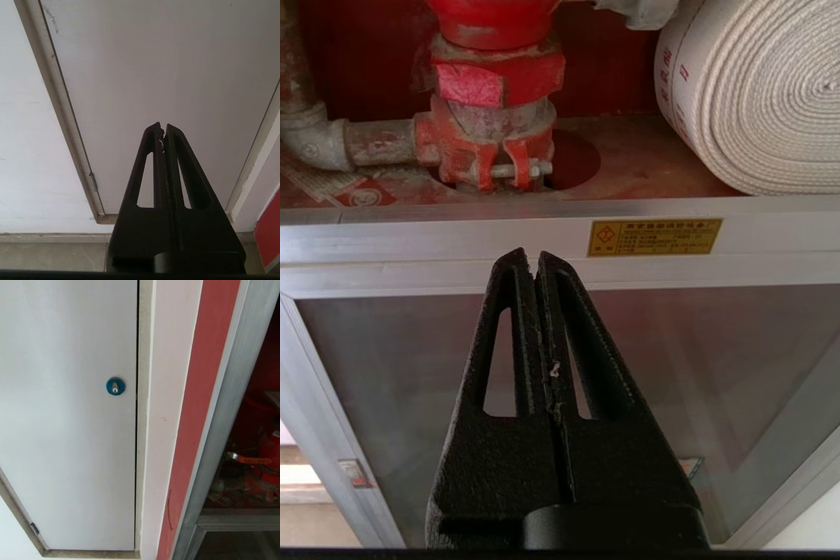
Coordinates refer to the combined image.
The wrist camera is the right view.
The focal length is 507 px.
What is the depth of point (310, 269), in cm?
38.2
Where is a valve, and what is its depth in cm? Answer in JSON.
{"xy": [496, 70], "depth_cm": 32.3}
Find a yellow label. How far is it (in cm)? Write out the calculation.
Position in the image: (654, 237)
Opposite edges: (590, 239), (718, 235)
Size in pixels = √((718 - 590)² + (239 - 235)²) = 128 px
Real size ≈ 9.1 cm
Distance = focal length · real size / size in pixels = 507 · 9.1 / 128 = 36.0 cm
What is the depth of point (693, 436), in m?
0.58
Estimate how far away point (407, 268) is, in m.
0.38
